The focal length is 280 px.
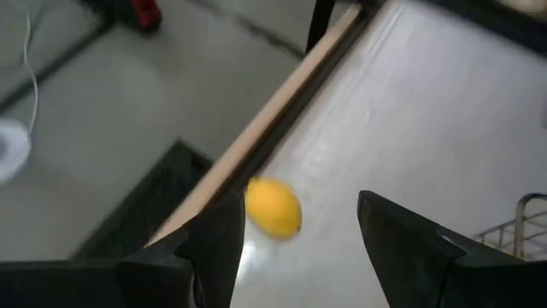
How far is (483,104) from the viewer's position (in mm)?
407

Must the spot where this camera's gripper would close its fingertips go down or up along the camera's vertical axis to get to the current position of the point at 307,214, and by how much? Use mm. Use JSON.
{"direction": "down", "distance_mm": 48}

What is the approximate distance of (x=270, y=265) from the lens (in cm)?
29.6

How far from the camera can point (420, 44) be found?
0.450 metres

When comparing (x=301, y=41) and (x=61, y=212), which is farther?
(x=301, y=41)

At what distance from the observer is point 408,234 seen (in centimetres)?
7.2

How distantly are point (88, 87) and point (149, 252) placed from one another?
161.3 centimetres

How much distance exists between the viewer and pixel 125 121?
1295 millimetres

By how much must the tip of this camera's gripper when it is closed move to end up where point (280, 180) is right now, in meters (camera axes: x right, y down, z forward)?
(-0.005, 0.010, 0.226)

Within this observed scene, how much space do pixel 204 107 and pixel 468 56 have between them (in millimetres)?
1129

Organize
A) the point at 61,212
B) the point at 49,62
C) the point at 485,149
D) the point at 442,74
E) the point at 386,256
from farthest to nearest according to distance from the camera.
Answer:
the point at 49,62, the point at 61,212, the point at 442,74, the point at 485,149, the point at 386,256

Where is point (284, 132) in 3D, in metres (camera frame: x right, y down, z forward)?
(0.010, -0.032, 0.358)

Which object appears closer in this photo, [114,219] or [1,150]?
[114,219]

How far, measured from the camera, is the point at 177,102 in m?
1.358

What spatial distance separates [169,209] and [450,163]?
0.514 meters

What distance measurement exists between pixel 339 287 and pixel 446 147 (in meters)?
0.237

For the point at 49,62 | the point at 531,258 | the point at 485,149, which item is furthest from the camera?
the point at 49,62

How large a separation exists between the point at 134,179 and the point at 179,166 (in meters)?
0.699

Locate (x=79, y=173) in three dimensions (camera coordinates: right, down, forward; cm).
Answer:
(-84.5, 7.1, 117.9)

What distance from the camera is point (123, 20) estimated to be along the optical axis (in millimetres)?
1463

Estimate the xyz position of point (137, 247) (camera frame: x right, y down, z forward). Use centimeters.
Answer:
(-27.7, 18.0, 54.7)

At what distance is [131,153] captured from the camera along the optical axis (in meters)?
1.234

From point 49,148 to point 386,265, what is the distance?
153.4 cm

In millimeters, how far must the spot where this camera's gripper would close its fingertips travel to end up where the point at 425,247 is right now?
51

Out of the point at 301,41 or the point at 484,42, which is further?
the point at 301,41

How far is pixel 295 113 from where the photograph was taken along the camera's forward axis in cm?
36.3

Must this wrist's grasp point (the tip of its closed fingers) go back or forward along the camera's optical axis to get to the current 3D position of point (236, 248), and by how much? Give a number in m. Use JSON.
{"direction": "back", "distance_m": 0.020}
